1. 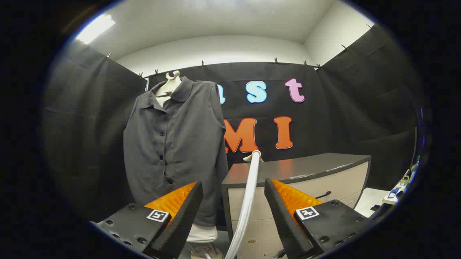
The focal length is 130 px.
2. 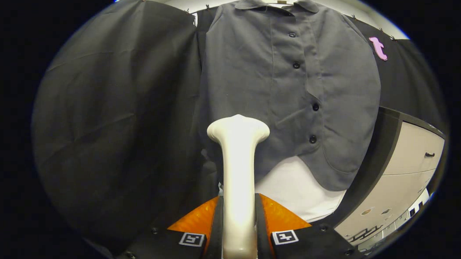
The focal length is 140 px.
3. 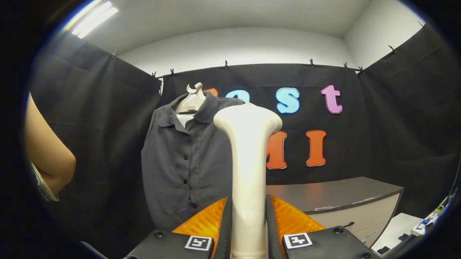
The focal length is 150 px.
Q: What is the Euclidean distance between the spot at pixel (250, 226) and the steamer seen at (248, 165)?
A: Around 6.7 cm.
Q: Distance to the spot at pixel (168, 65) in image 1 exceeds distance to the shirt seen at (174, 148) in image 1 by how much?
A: That's about 132.5 cm.
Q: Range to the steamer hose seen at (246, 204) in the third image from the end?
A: Maybe 26.3 cm.
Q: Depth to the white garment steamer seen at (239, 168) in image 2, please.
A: 14.2 cm from the camera.
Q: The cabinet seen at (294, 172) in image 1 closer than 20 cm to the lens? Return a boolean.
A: false
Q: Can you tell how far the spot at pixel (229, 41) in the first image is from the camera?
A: Estimated at 186.3 cm.
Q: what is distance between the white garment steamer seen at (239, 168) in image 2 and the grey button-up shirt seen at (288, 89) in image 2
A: Close to 22.7 cm.
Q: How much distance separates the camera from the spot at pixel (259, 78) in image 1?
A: Estimated at 119.0 cm.
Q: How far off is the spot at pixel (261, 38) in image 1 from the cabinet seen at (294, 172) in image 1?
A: Just about 265.6 cm.
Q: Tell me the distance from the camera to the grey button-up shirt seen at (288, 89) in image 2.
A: I'd say 27.6 cm.
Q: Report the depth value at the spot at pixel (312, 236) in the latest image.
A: Around 5.6 cm.
